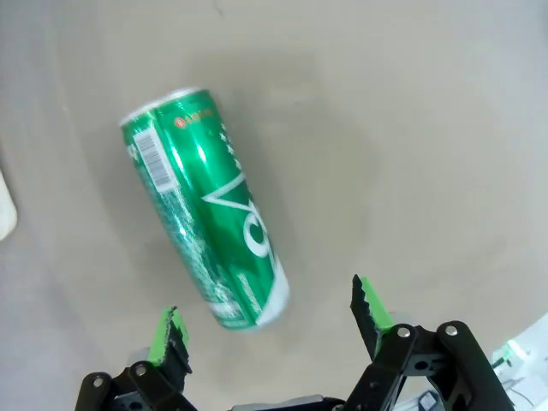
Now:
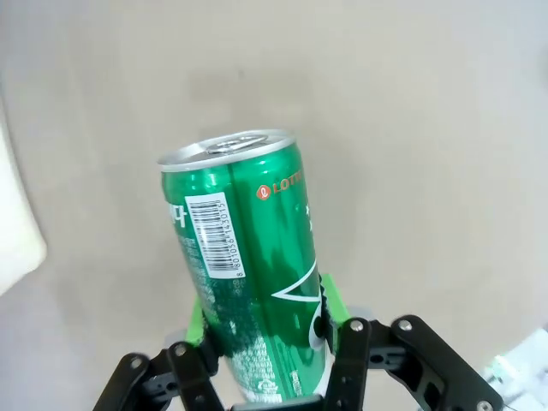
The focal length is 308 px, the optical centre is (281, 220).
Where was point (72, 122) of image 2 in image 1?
[42, 74]
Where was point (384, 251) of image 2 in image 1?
[389, 212]
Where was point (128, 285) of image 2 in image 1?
[101, 251]
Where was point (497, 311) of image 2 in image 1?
[511, 287]
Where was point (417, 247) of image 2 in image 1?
[426, 208]
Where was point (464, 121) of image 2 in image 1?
[476, 69]
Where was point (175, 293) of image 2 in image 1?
[151, 259]
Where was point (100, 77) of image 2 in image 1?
[71, 24]
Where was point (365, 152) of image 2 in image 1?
[365, 96]
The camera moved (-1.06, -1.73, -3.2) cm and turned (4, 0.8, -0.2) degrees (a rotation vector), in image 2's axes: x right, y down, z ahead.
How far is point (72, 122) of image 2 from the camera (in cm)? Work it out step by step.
In image 1: (42, 74)
Lens distortion: too large to triangulate
Depth by eye ≈ 18.5 cm
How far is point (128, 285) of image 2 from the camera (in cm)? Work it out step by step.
In image 1: (101, 251)
Lens distortion: too large to triangulate
Depth by eye ≈ 23.1 cm
